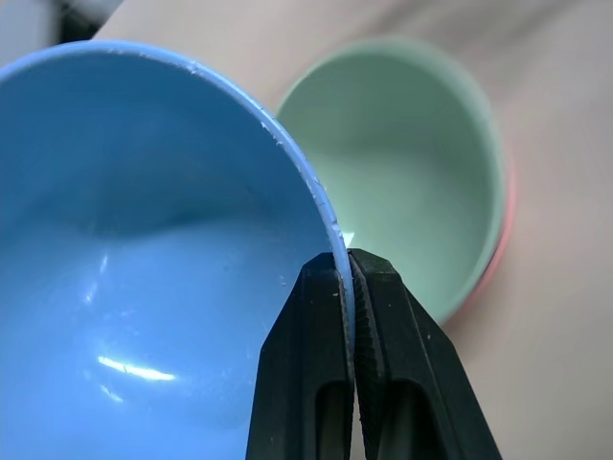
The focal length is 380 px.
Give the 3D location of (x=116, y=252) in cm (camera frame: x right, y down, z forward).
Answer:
(-6.9, 0.7, 13.8)

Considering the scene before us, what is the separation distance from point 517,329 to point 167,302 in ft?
0.525

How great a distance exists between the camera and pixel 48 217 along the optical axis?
0.131 metres

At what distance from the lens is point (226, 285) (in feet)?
0.413

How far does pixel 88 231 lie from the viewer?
13.6 cm

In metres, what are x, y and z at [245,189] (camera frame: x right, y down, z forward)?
(-0.019, -0.013, 0.116)

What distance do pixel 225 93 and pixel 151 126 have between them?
1.79 inches

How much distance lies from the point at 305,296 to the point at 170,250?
3.10 inches

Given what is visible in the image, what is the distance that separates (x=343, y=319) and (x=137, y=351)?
0.099 metres

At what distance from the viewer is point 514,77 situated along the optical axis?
0.682 feet

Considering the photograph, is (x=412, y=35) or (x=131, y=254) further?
(x=412, y=35)

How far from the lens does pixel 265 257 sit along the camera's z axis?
0.391 ft

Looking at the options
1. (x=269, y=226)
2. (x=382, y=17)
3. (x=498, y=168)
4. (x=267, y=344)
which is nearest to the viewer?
(x=267, y=344)

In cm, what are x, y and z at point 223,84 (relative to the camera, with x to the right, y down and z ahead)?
(-1.6, -2.9, 7.5)

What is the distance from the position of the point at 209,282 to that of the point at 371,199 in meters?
0.136

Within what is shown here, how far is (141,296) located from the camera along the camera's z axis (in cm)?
13.6

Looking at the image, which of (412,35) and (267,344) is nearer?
(267,344)

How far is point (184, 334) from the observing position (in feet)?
0.431

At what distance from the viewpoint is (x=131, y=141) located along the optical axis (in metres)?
0.119

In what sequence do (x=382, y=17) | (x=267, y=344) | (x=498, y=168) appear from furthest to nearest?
(x=382, y=17) → (x=498, y=168) → (x=267, y=344)

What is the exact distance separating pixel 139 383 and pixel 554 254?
188 mm

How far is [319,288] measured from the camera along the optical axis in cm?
7.3

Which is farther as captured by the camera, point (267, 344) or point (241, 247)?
point (241, 247)
